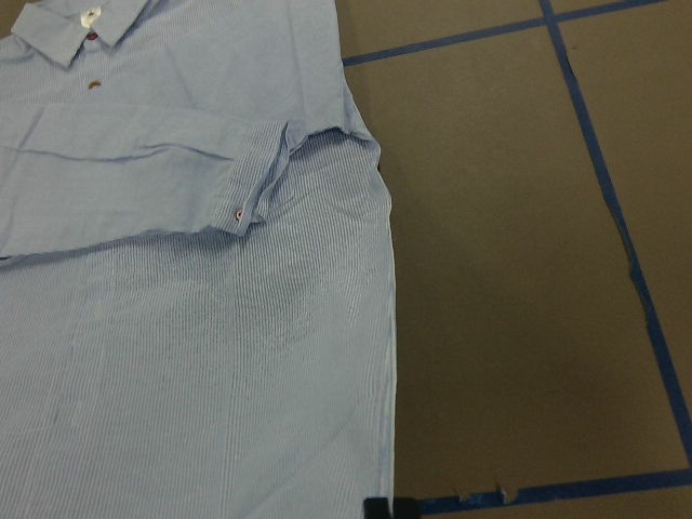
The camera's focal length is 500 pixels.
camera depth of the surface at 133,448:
13.2 inches
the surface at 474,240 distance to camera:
15.8 inches
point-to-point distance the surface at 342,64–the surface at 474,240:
8.5 inches
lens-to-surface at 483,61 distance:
18.2 inches
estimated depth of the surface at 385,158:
17.3 inches
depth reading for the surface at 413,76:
18.4 inches
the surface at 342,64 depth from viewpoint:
18.8 inches
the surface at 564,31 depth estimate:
18.1 inches
